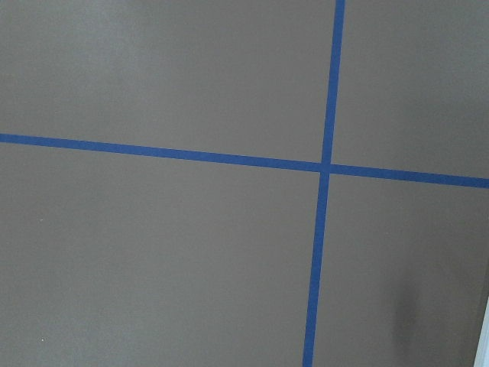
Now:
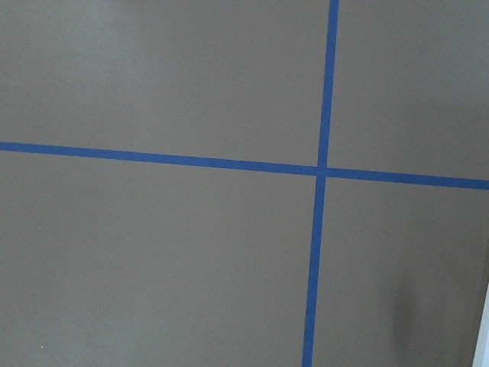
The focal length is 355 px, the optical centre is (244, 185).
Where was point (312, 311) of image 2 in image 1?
[313, 308]
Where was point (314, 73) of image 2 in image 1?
[319, 69]
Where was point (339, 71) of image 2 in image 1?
[345, 67]
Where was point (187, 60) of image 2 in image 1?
[191, 54]
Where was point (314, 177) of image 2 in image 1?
[318, 174]
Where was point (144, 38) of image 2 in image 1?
[148, 31]
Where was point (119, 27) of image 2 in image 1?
[123, 19]
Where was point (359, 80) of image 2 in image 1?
[364, 77]
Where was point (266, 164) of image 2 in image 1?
[269, 160]
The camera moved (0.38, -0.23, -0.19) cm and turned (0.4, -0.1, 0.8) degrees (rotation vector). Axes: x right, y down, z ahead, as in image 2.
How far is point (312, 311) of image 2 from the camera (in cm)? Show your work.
Same point in image 1: (313, 308)
Lens distortion: small
Without the rotation = (313, 308) rotated by (-0.4, 0.1, -0.8) degrees = (316, 310)
Shift in x = 316 - 312 = 4 px, too small to triangulate
Estimated depth ≈ 36.8 cm
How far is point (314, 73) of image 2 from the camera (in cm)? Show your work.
Same point in image 1: (319, 69)
Lens distortion: small
Without the rotation = (319, 69) rotated by (-0.4, 0.1, -0.8) degrees = (318, 71)
Shift in x = 318 - 314 = 4 px, too small to triangulate
Estimated depth ≈ 38.2 cm
